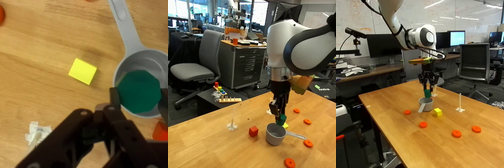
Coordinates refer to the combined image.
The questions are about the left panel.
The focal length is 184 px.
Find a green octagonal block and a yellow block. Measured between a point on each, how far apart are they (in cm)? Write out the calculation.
Green octagonal block: at (138, 85), depth ~ 15.8 cm
Yellow block: at (82, 71), depth ~ 26.1 cm
Difference in the image plane ~ 6.3 cm
Depth difference = 26.1 - 15.8 = 10.3 cm
Straight-line distance = sqrt(difference in the image plane**2 + depth difference**2) = sqrt(6.3**2 + 10.3**2) = 12.1 cm
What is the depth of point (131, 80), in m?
0.162
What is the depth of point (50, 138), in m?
0.094
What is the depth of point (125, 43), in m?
0.220
